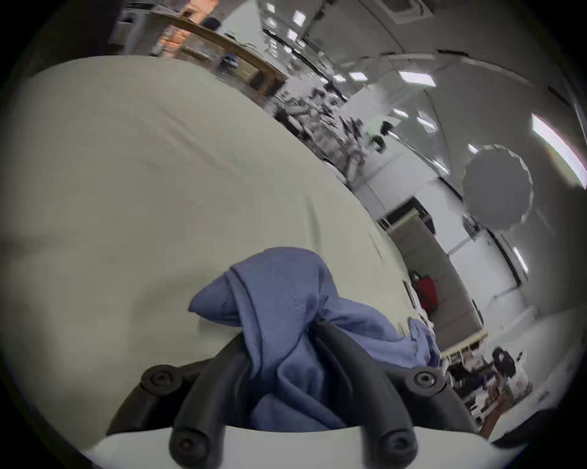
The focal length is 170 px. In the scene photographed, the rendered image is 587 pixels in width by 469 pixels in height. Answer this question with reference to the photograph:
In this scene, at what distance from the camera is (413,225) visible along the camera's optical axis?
1.292 meters

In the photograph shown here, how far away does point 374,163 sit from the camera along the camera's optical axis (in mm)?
3281

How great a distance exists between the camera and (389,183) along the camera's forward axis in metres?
2.904

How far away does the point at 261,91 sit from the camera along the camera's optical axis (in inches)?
48.44

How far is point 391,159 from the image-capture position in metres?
2.999

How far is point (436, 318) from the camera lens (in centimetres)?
82.7

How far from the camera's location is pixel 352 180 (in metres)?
2.679

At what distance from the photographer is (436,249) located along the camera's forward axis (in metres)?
1.041

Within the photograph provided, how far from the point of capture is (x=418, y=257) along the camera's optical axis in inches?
44.91

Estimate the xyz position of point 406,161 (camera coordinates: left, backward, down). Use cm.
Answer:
(-217.7, -271.7, -143.2)
